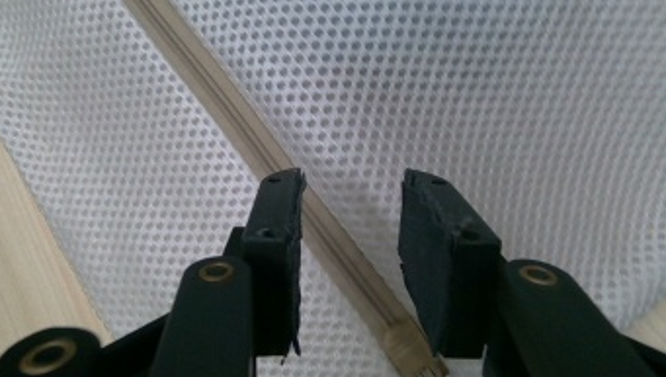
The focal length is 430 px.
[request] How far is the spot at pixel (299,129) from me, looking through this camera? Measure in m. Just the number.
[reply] 0.124
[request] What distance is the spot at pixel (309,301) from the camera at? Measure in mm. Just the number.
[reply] 123
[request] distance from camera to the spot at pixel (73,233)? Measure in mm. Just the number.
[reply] 155
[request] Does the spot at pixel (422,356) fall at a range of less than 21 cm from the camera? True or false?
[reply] True.
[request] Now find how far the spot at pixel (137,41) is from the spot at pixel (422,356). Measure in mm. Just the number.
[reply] 136
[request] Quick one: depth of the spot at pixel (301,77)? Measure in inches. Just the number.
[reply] 4.9
